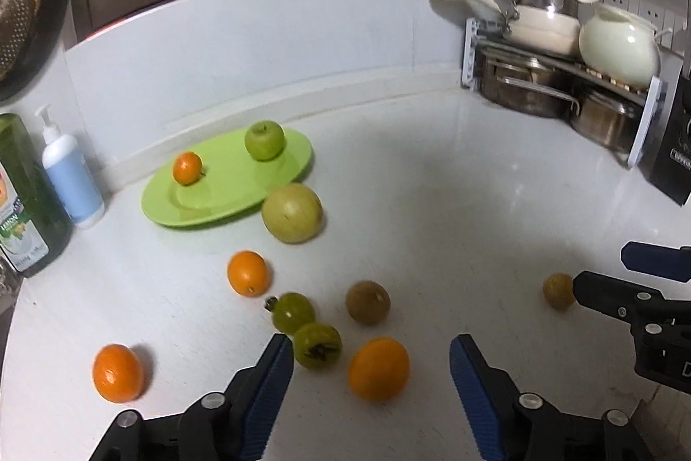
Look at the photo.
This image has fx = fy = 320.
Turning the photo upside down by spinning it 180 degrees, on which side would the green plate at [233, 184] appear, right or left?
right

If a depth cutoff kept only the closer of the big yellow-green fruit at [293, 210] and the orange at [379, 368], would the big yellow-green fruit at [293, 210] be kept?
no

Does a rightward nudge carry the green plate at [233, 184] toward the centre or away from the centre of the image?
toward the centre

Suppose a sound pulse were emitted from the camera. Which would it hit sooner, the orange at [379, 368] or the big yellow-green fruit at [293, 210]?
the orange

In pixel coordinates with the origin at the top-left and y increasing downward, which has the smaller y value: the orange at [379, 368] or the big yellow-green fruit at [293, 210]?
the big yellow-green fruit

